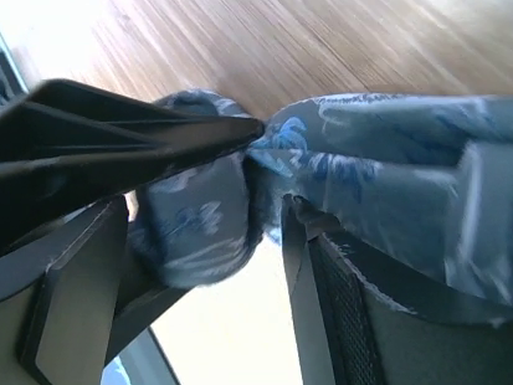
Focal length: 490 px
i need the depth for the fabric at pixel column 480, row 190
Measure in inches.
3.6 inches.
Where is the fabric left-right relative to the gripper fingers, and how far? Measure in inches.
Right by 2.1 inches.
